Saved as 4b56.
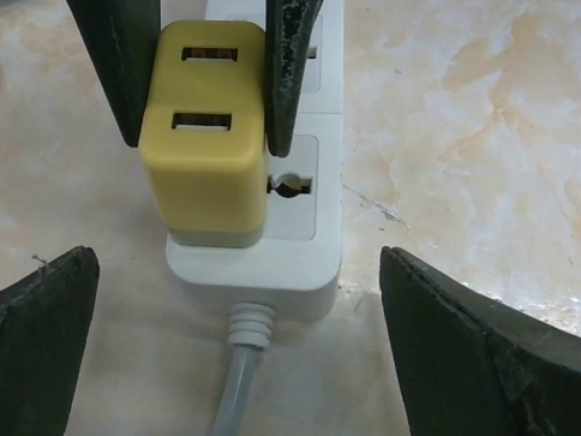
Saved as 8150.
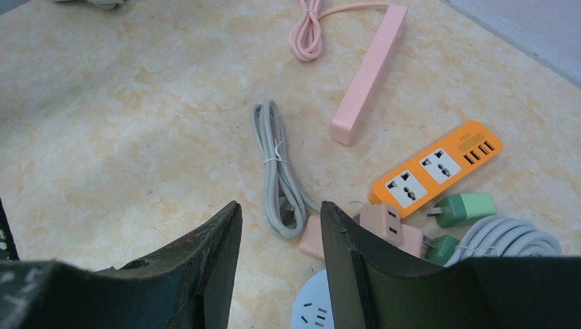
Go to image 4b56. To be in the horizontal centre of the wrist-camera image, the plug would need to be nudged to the right.
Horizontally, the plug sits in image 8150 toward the right.
